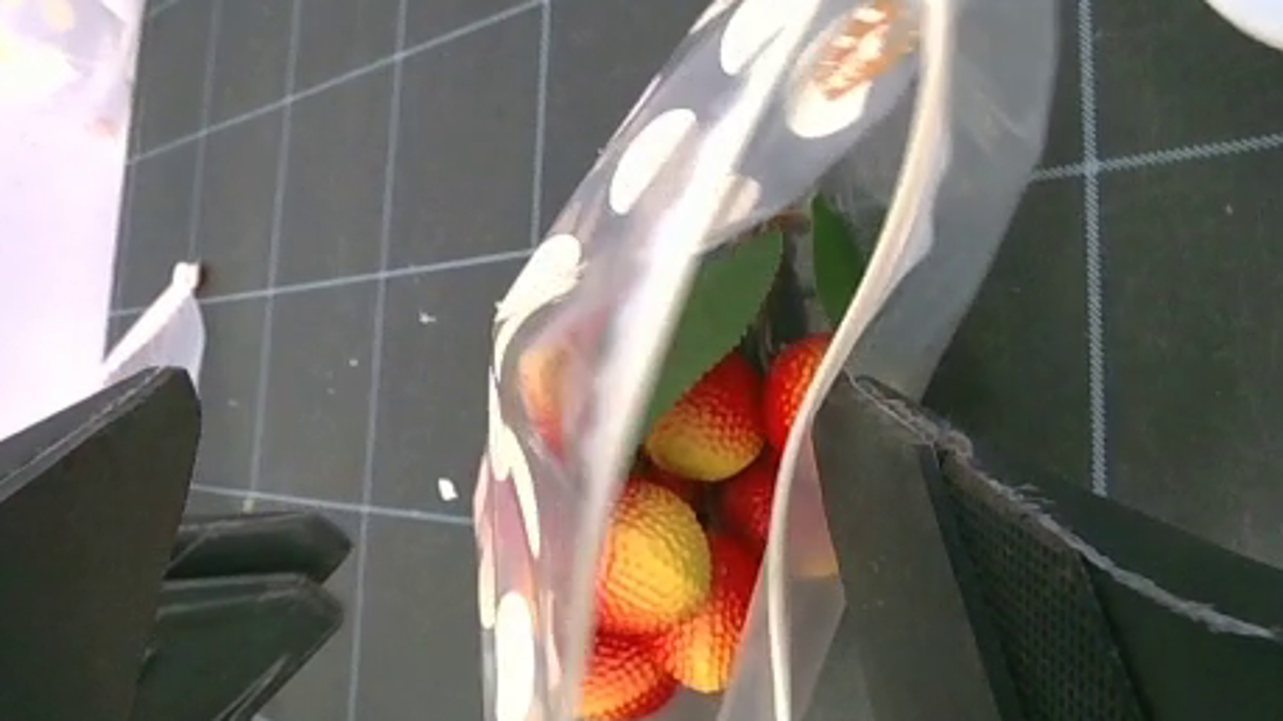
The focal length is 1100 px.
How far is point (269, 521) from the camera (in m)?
0.231
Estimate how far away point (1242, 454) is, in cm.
24.8
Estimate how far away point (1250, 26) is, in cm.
16.9
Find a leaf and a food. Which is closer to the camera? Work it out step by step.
Leaf: pixel (831, 236), depth ≈ 31.8 cm
Food: pixel (705, 437), depth ≈ 28.6 cm
Comparison: 28.6 < 31.8
Closer to the camera: food
